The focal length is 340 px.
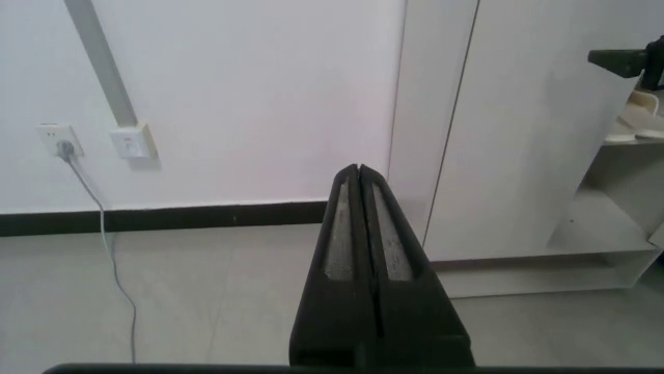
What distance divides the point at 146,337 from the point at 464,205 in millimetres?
621

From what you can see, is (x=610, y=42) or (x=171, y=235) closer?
(x=610, y=42)

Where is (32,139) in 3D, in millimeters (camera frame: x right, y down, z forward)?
(-586, -104, 664)

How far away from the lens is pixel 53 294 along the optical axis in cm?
69.3

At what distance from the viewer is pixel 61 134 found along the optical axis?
0.660 meters

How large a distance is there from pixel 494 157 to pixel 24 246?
100.7 centimetres

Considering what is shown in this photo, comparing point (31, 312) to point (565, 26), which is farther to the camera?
point (31, 312)

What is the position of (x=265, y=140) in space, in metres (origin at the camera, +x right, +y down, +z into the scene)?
(-0.131, -0.108, 0.708)

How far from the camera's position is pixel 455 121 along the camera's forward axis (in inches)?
17.01

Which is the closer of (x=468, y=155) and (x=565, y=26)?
(x=565, y=26)

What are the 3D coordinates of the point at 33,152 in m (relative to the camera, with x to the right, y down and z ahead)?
(-0.598, -0.081, 0.679)

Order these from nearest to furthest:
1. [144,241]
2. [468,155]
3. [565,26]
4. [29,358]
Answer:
1. [565,26]
2. [468,155]
3. [29,358]
4. [144,241]

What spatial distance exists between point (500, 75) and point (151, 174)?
2.244ft

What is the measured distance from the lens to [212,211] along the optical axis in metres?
0.789

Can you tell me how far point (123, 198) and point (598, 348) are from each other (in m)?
1.030

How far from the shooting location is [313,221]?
0.829 m

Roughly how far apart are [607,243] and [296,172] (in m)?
0.635

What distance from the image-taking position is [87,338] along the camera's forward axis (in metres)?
0.628

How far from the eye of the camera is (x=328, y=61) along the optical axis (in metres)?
0.625

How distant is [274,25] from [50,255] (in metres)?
0.716

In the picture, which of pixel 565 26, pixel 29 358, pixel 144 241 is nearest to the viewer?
pixel 565 26

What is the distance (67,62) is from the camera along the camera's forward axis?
590 millimetres

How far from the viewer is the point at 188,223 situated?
0.800 meters
